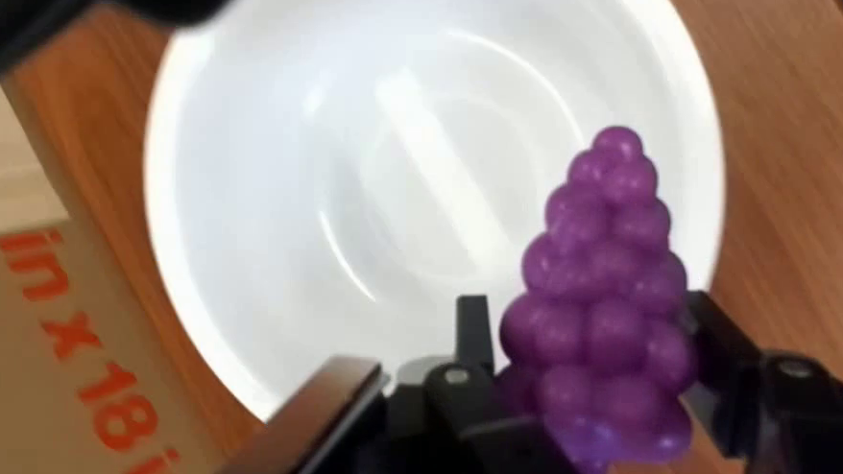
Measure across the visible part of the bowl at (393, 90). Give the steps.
Real size ≈ 21.8 cm
Opposite edges: (147, 208), (692, 44)
Size in the image = √((692 − 147)² + (208 − 44)²) = 569 px
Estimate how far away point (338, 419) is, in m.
0.110
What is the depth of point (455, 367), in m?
0.128
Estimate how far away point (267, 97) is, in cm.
30.8
